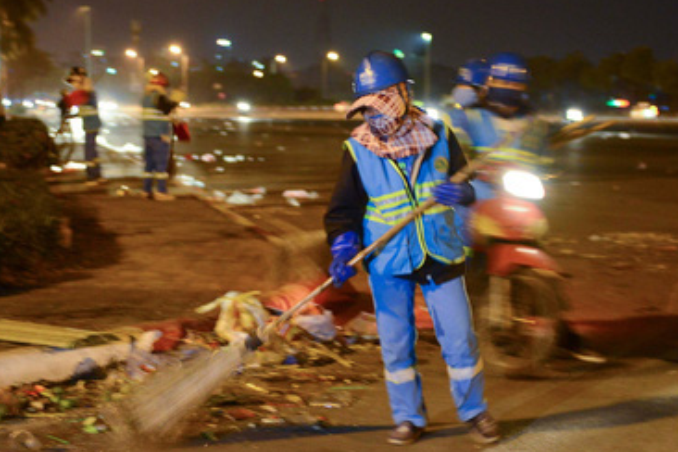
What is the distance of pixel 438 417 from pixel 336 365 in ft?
4.23

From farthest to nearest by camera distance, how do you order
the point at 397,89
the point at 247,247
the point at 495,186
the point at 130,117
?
1. the point at 130,117
2. the point at 247,247
3. the point at 495,186
4. the point at 397,89

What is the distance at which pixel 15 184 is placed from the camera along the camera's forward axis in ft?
45.5

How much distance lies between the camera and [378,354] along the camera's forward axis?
749 centimetres

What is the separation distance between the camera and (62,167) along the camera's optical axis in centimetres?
2334

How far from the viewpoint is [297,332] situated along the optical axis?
7688 mm

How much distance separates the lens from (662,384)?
261 inches

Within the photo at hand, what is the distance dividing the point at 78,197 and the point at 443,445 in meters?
12.6

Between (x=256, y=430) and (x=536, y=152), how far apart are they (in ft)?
8.42

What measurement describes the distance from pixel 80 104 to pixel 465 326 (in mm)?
15873

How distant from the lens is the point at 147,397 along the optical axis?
540 cm

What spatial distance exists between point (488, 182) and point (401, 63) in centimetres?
173

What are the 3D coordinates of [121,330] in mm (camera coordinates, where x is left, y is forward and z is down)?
(1408, 7424, 679)

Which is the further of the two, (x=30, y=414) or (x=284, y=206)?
(x=284, y=206)

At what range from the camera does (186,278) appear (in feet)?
33.1

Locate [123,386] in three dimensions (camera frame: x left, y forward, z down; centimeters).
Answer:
(123, 657, 92)

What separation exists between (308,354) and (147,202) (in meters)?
9.47

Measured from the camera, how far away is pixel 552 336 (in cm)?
683

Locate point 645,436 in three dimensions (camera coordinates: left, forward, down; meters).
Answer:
(-1.56, 5.60, 1.07)

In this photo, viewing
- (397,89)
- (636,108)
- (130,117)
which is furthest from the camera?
(130,117)

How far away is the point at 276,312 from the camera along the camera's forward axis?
805cm

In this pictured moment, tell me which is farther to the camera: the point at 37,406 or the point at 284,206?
the point at 284,206

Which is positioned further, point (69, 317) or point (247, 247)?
point (247, 247)
